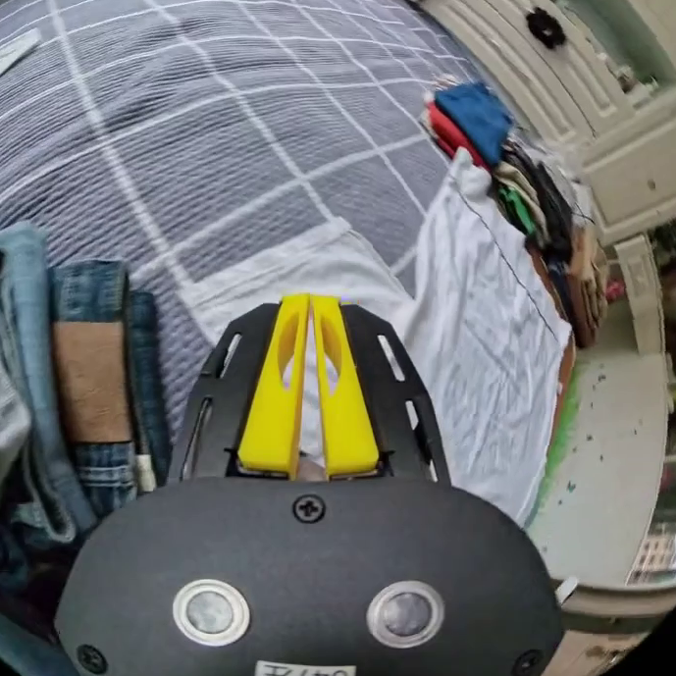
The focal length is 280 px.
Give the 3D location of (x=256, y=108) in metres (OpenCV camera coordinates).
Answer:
(-0.140, -0.404, 0.365)

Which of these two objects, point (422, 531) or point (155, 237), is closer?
point (422, 531)

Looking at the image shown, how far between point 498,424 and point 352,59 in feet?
3.53

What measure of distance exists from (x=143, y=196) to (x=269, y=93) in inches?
13.02

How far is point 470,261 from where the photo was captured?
601mm

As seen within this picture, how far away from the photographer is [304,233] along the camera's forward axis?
1.271 feet

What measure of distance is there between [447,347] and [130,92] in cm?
73.1

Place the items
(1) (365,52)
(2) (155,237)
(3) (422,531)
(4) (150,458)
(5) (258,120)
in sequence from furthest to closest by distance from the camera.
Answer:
(1) (365,52), (5) (258,120), (2) (155,237), (4) (150,458), (3) (422,531)

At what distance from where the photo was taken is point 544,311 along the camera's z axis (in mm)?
813

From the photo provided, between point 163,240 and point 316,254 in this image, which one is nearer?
point 163,240

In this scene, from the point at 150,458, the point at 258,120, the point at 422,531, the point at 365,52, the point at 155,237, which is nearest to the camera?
the point at 422,531

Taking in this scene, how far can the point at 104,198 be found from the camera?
0.24m

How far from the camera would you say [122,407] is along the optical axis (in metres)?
0.21

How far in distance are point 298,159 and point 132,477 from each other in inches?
19.84

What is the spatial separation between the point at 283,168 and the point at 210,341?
29.7 cm

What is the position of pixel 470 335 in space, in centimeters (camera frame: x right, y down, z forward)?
(28.9, 0.0, 57.0)

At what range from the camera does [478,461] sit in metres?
0.54

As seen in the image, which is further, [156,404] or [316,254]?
[316,254]

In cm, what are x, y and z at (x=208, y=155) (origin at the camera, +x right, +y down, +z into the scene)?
(-19.1, -26.7, 32.1)

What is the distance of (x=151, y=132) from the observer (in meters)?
0.27

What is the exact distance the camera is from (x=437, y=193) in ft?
1.97

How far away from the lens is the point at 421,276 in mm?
506

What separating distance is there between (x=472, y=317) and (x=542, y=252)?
2.139 feet
